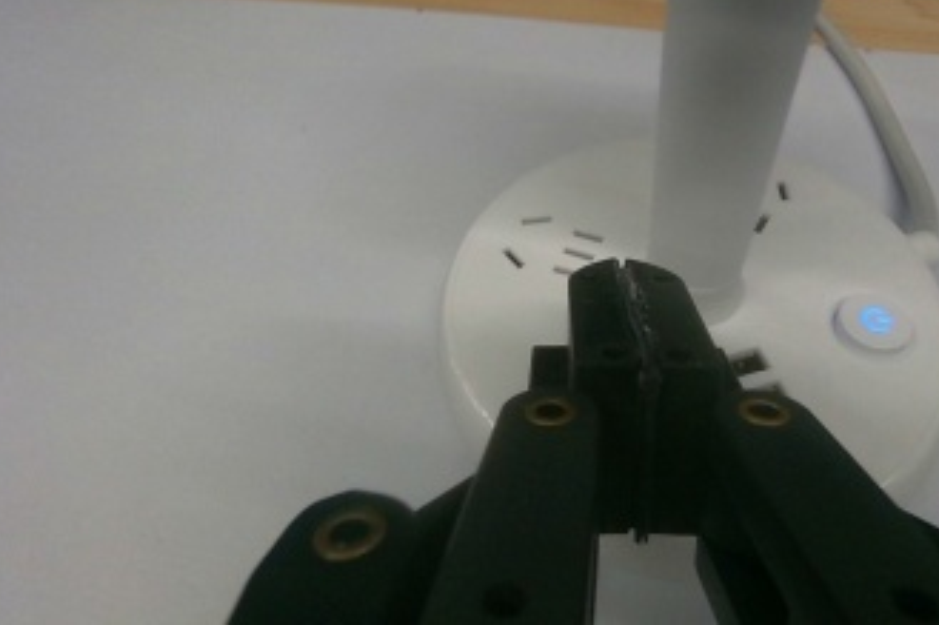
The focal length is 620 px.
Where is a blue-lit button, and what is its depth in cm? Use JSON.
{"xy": [871, 321], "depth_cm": 13.5}
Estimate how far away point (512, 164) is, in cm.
22.2
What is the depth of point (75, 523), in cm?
14.4
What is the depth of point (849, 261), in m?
0.148
